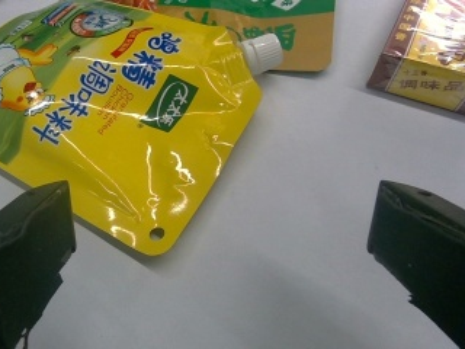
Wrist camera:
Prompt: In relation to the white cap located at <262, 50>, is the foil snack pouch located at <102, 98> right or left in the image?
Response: Left.

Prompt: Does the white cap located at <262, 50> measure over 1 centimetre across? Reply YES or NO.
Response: YES.

